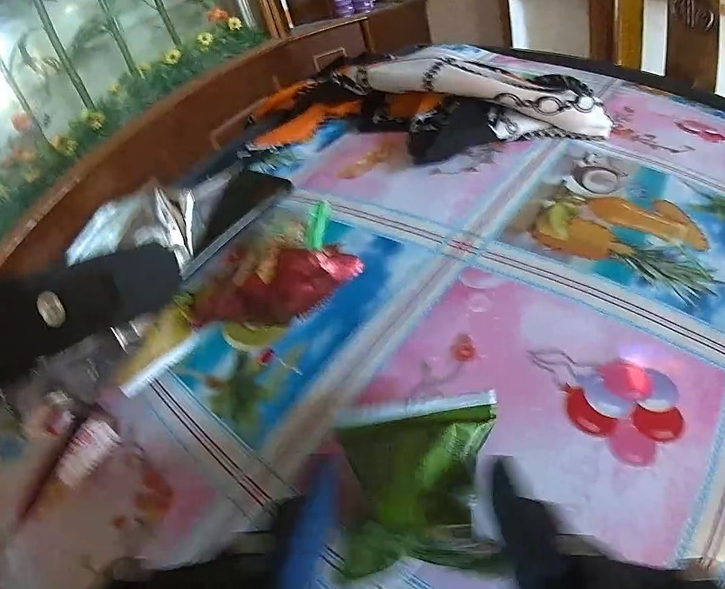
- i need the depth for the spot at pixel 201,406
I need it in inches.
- 7 inches, roughly.
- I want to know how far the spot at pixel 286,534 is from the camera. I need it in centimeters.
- About 8 centimeters from the camera.
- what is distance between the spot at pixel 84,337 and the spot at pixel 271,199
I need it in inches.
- Estimated: 8 inches.
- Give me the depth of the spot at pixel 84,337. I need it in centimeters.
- 8 centimeters.
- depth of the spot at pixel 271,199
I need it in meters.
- It's 0.27 meters away.
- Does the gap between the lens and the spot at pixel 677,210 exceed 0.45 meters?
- no
